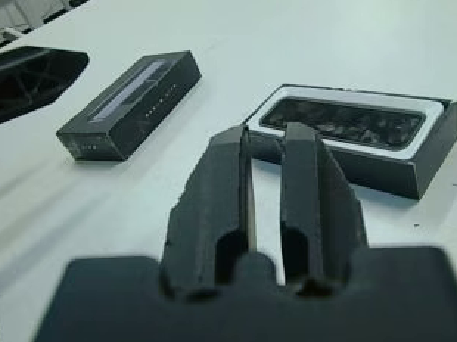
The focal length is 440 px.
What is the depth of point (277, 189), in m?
0.229
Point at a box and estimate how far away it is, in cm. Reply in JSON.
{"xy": [112, 126], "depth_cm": 29.5}
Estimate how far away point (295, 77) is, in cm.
31.9
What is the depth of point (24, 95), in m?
0.246
